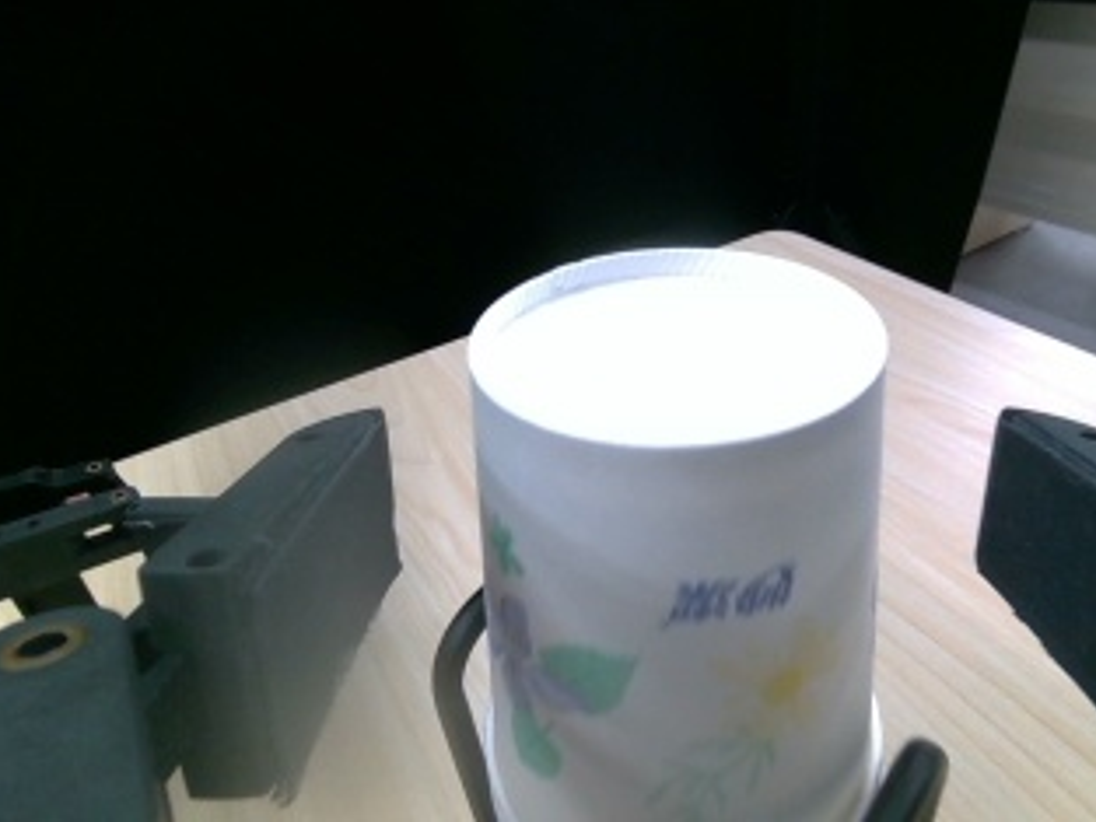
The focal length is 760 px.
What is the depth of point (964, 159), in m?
1.296
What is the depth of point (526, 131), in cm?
110.4
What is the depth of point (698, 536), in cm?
8.2
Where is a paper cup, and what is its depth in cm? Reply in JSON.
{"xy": [677, 362], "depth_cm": 9.2}
